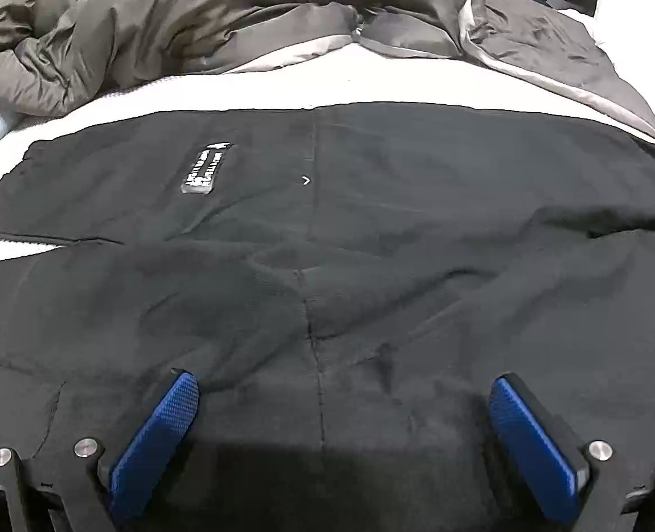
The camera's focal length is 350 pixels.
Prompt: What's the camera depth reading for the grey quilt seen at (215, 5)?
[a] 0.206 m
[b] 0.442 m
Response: b

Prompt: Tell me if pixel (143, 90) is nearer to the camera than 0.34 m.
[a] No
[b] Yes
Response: a

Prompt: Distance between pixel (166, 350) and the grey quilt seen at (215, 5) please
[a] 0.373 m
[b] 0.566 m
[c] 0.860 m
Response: b

